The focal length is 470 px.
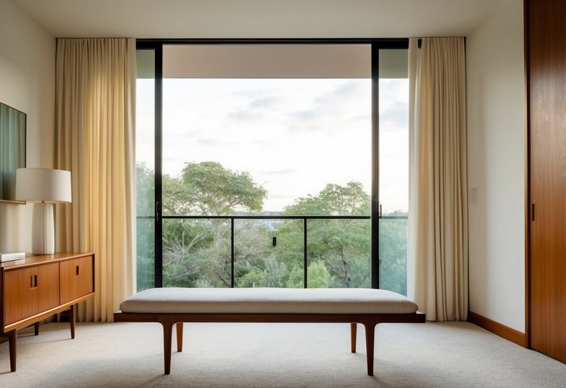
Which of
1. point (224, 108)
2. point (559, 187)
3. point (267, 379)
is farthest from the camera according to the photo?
point (224, 108)

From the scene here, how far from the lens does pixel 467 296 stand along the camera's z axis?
429 centimetres

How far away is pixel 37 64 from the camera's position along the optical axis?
3.93 m

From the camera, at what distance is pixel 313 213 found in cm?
767

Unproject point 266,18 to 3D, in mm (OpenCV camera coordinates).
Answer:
(-141, -1434, 3936)

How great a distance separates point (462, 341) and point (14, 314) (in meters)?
2.97

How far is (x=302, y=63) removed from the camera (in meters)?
5.31

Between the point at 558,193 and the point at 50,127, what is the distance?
4004 millimetres

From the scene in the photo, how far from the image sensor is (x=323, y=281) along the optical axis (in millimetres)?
5789

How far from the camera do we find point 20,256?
2.87 meters

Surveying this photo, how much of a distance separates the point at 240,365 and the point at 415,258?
2.13 meters

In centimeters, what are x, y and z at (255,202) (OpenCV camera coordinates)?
(-44, 14, 751)

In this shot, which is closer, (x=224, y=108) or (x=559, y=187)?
(x=559, y=187)

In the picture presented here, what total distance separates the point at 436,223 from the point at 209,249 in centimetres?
296

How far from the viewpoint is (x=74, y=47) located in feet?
14.0

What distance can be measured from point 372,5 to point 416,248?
207 cm

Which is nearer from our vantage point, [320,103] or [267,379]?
[267,379]

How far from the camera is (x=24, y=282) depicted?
8.57 feet

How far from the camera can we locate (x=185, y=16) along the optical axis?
3858 mm

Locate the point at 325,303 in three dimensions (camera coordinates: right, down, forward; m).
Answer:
(0.23, 0.59, 2.52)

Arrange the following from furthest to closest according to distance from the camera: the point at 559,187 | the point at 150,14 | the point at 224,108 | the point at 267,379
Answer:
the point at 224,108 > the point at 150,14 > the point at 559,187 > the point at 267,379

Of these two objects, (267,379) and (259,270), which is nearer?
(267,379)

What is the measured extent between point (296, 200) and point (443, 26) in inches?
147
